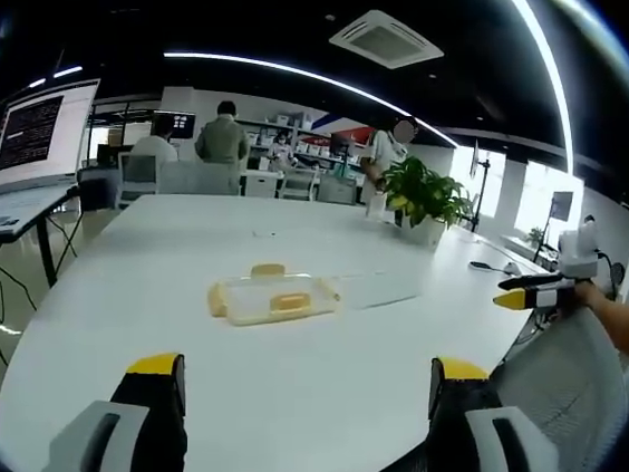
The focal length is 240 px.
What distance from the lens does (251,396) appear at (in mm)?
182

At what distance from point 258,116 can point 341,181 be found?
3316 millimetres

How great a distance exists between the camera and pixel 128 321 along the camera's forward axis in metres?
0.22

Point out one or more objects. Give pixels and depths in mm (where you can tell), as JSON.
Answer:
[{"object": "clear lid", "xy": [371, 290]}, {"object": "potted plant", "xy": [426, 196], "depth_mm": 801}, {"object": "monitor", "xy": [46, 129]}, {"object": "clear plastic container", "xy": [273, 298]}, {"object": "white table", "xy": [291, 408], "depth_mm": 178}]

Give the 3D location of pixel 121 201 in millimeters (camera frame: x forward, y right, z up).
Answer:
(1773, -1948, 386)

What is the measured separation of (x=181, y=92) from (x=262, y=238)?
545.0cm

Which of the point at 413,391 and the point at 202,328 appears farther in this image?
the point at 202,328

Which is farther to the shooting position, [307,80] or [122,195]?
[307,80]

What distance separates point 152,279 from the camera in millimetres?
325

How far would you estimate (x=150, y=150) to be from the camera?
167.7 cm

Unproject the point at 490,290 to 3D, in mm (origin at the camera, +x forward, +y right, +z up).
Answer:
(547, 528, -154)

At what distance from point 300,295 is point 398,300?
0.21 metres

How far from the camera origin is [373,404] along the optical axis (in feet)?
0.63

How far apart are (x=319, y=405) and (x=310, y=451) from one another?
0.176 ft

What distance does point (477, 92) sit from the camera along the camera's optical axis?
264.5 cm

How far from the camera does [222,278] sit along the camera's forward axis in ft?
1.25

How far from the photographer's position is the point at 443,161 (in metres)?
5.63

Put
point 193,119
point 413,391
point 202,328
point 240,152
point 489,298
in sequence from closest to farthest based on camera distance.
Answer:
point 413,391, point 202,328, point 489,298, point 240,152, point 193,119
